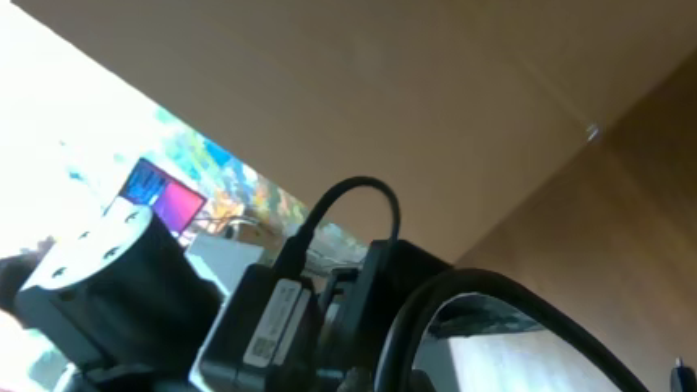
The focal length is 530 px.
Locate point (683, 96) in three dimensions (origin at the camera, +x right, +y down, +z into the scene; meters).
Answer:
(0.482, -0.144, 0.717)

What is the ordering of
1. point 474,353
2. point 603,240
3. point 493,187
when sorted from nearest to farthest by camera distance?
point 603,240 < point 474,353 < point 493,187

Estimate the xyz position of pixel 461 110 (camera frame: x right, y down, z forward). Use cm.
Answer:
(17.2, -12.9, 79.2)

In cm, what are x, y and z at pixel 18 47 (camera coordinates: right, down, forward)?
(-131.9, -59.6, 223.0)

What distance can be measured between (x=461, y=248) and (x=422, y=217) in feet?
0.33

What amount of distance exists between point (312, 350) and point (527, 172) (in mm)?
705

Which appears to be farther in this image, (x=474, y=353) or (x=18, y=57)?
(x=18, y=57)

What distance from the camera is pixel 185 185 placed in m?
2.43

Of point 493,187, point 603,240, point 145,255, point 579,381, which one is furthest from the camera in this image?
point 493,187

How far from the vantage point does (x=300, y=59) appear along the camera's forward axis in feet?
2.46

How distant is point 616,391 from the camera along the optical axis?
559 mm

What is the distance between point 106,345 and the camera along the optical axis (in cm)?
24.4

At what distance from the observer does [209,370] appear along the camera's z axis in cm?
17.0

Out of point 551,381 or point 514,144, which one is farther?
point 514,144

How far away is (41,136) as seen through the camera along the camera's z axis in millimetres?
2425

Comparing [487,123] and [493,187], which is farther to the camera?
[493,187]

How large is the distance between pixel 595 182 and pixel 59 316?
0.73 meters

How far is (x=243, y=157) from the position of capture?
2.721ft

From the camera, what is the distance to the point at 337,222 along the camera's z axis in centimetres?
89.6

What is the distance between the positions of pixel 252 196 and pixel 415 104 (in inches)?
73.73

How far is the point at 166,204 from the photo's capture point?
2438mm

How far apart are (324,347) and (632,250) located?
55.8 centimetres

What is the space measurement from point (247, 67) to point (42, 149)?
6.853 ft
